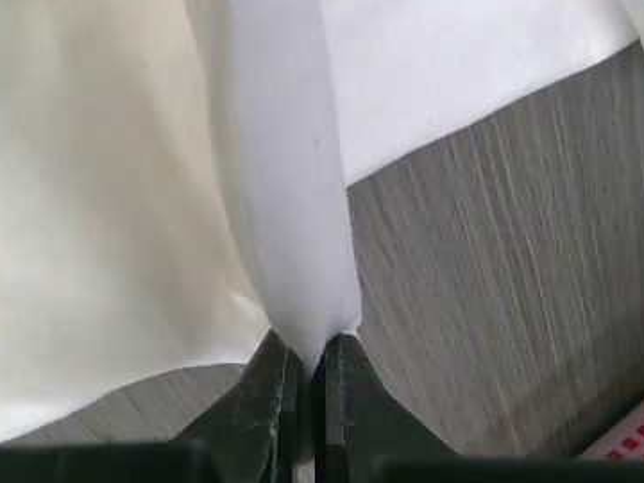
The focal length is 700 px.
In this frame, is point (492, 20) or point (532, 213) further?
point (532, 213)

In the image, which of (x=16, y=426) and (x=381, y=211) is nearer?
(x=16, y=426)

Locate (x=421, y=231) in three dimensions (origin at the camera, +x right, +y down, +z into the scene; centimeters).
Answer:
(3.4, -0.3, 24.1)

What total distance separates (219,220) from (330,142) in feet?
0.111

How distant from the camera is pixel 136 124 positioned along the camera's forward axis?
0.164 m

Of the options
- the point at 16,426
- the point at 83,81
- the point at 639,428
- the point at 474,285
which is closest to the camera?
the point at 83,81

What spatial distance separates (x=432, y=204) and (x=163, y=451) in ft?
0.670

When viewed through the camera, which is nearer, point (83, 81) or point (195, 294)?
point (83, 81)

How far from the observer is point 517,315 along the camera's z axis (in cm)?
28.8

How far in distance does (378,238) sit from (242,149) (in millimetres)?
80

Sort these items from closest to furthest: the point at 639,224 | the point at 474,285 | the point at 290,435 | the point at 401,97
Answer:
the point at 290,435, the point at 401,97, the point at 474,285, the point at 639,224

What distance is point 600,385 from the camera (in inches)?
13.58

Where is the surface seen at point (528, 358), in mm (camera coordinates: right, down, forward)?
(90, 51, 304)

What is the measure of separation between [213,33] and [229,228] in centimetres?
4.6

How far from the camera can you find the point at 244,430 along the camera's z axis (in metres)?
0.090

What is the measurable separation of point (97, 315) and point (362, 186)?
8.9 cm

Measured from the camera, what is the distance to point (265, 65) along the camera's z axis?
0.161m

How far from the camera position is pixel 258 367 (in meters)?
0.118

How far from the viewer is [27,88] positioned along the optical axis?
156 millimetres

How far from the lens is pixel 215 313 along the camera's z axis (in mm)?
186

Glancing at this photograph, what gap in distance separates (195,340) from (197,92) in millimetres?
66

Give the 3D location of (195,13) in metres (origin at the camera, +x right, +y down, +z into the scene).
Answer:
(-0.028, -0.050, 0.156)

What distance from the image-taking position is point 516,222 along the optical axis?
26.5 centimetres
